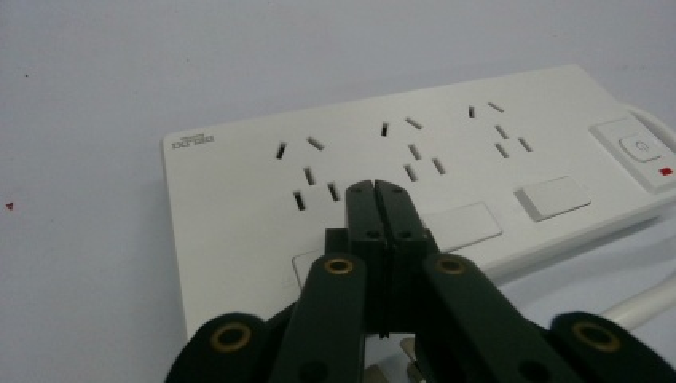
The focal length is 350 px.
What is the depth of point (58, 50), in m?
0.186
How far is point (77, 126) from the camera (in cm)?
16.0
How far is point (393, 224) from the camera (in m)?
0.084
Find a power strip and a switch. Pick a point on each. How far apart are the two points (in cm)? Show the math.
Power strip: at (531, 168), depth ≈ 14.2 cm
Switch: at (552, 197), depth ≈ 13.3 cm
Gap across the image ≈ 1.2 cm
Depth gap = 14.2 − 13.3 = 0.9 cm
Total distance = √(gap across the image² + depth gap²) = √(1.2² + 0.9²) = 1.5 cm
